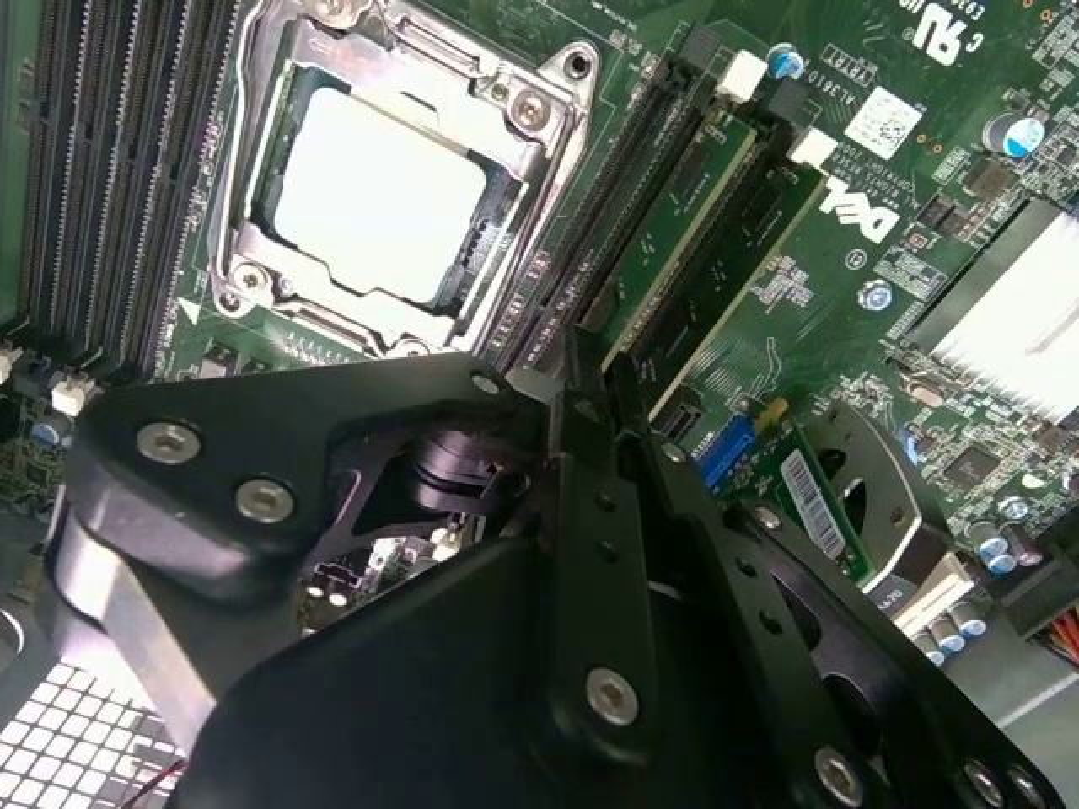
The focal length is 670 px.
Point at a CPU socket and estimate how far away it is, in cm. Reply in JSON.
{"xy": [407, 159], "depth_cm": 15.3}
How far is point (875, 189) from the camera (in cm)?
15.7
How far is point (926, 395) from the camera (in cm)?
18.1
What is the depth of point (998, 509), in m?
0.203
